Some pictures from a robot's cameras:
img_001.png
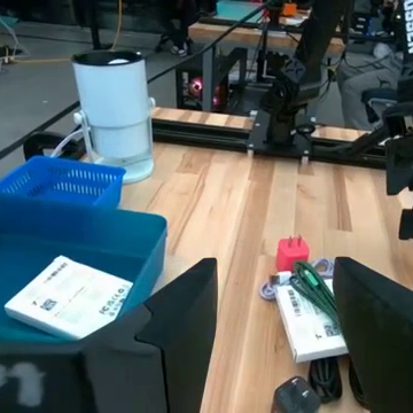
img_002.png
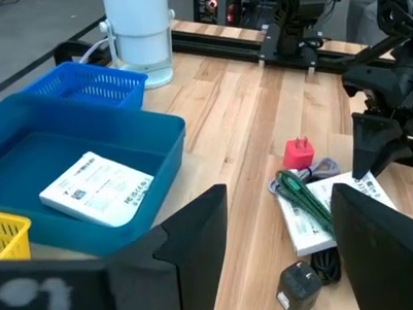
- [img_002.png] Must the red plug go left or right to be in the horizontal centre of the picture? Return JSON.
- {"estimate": "left"}
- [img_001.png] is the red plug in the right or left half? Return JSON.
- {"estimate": "right"}
